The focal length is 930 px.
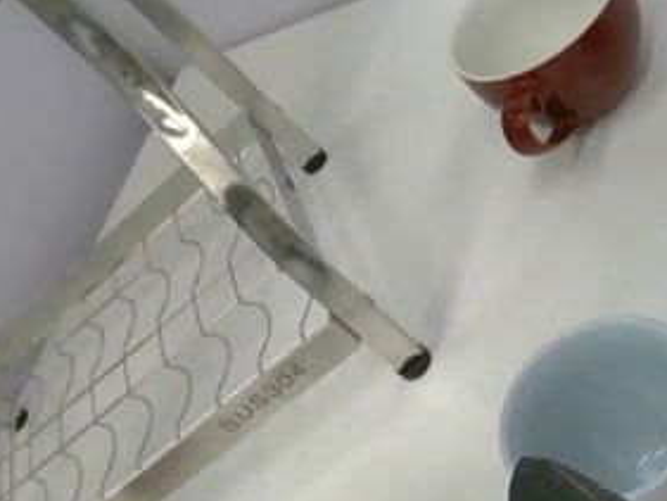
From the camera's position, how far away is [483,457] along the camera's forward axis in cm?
51.2

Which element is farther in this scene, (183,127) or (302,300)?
(302,300)

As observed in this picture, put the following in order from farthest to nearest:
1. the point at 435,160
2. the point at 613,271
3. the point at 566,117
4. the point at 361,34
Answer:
the point at 361,34, the point at 435,160, the point at 566,117, the point at 613,271

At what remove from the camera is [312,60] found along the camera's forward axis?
2.959 feet

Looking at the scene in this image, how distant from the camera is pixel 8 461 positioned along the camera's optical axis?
29.75 inches

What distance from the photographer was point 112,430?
0.674 meters

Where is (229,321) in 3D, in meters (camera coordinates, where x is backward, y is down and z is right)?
(-0.655, 0.051, -0.074)

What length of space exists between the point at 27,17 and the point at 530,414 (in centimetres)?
80.7

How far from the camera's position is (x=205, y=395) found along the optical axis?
0.623m

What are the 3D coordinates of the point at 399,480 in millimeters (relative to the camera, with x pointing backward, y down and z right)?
(-538, 134, 38)

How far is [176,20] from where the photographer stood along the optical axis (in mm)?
686

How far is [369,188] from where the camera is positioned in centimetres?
72.4

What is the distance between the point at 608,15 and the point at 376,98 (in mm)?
274

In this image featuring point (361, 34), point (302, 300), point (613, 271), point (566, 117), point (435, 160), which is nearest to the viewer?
point (613, 271)

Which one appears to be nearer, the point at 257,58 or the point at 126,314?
the point at 126,314

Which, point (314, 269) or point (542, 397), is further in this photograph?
point (314, 269)

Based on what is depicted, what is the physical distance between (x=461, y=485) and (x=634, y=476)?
0.113 metres

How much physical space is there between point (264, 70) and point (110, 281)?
0.280m

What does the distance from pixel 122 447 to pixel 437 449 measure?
24.4 centimetres

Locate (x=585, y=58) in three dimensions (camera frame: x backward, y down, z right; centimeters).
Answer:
(-55.0, -10.7, 14.1)

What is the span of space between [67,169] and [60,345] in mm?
286

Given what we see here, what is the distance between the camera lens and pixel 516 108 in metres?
0.552

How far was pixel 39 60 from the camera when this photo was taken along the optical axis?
1014mm
